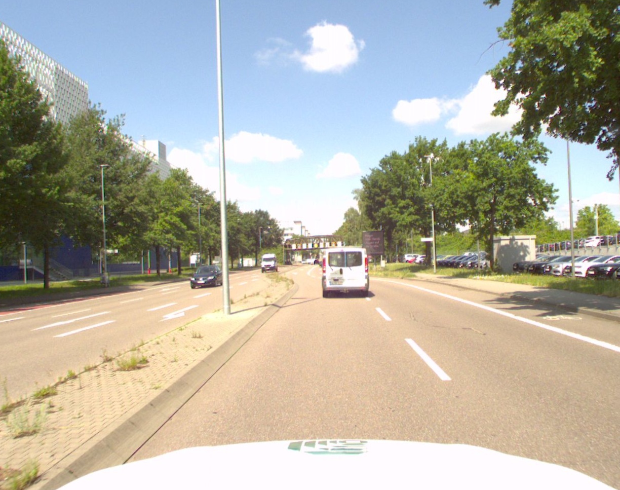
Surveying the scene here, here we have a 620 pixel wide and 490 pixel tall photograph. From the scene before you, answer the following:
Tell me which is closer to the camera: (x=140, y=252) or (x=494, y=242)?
(x=494, y=242)

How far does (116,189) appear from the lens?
46.7 m

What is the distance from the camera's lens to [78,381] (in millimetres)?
5663

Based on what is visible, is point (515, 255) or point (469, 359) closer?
point (469, 359)

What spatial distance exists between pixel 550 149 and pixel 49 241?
3481cm

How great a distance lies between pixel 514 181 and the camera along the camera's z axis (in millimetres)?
27626

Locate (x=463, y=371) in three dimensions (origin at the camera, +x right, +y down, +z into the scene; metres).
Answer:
(2.09, 1.70, 6.58)

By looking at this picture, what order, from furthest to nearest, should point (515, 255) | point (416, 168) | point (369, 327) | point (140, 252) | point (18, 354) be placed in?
point (140, 252) > point (416, 168) > point (515, 255) > point (369, 327) > point (18, 354)

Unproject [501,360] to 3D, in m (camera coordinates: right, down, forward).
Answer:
(2.88, 1.70, 7.27)

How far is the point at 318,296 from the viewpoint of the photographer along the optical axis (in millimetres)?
20740

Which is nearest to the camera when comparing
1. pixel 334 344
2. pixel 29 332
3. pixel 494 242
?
pixel 334 344

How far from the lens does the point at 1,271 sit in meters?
55.2

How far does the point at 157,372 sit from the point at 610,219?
78.6 m

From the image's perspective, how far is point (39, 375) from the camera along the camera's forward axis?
715cm

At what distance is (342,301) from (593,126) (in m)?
9.47

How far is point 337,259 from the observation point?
1871cm

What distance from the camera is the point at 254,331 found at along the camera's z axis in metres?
10.4

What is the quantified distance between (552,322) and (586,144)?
6.11m

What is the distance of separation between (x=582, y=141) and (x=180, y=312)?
44.2 feet

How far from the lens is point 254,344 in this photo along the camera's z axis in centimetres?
890

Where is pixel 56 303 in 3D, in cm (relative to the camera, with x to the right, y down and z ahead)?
(-1475, 337, 2905)

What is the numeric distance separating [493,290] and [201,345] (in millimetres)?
15806

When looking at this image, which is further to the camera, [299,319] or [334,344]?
[299,319]
